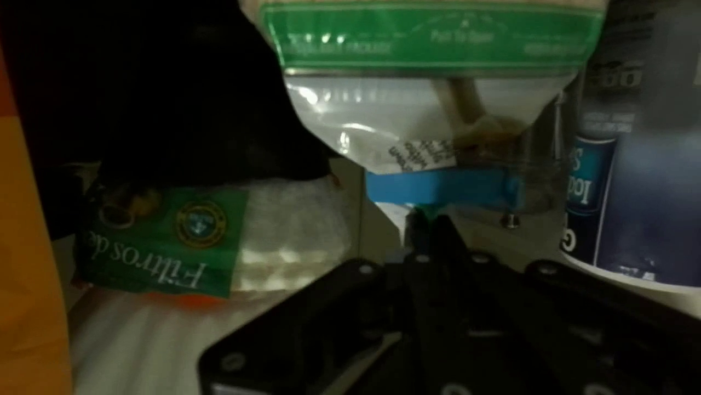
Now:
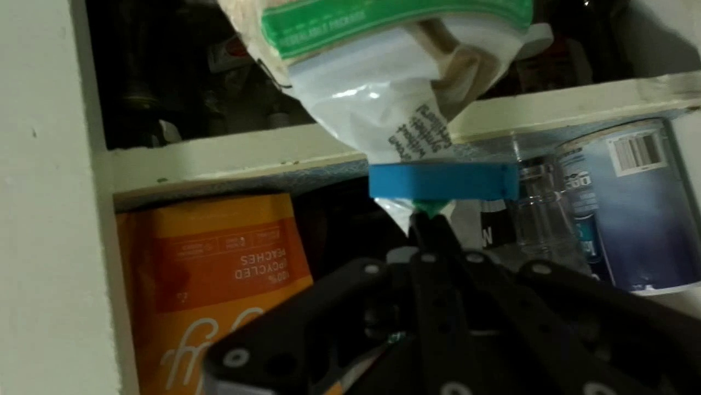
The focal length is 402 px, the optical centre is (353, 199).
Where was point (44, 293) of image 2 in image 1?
out of view
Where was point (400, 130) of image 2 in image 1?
moved
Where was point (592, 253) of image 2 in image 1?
[583, 200]
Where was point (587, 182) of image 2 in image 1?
[633, 81]
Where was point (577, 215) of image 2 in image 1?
[585, 135]
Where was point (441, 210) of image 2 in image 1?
moved
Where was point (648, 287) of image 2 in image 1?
[647, 276]
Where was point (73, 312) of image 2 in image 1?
out of view
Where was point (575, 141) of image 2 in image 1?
[646, 2]
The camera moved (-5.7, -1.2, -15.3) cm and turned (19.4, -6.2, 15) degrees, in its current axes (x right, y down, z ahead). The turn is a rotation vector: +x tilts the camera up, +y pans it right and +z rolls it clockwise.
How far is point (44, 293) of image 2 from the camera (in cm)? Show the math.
Same point in image 1: out of view, so can't triangulate
Depth ≈ 16.9 cm
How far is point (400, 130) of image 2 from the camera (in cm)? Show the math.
Same point in image 1: it moved, so can't triangulate
Depth ≈ 14.9 cm
